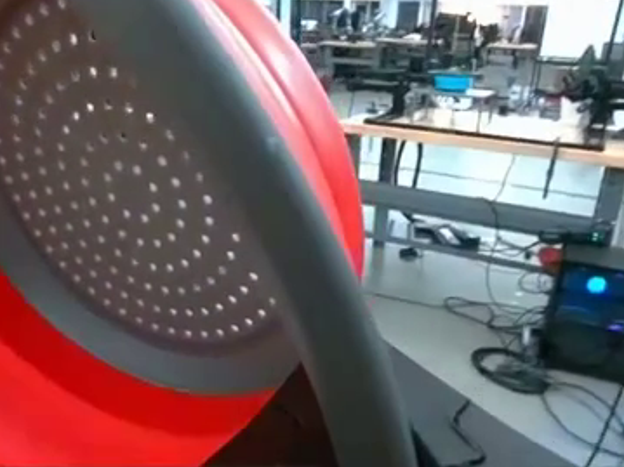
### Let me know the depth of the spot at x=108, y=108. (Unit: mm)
About 152 mm

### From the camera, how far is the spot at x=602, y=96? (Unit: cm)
About 259.7 cm

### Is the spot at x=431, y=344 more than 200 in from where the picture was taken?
No

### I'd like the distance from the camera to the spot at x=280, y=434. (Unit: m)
About 0.064 m

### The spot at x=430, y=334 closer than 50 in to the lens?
No

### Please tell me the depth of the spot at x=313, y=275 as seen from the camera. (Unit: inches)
About 2.6 in

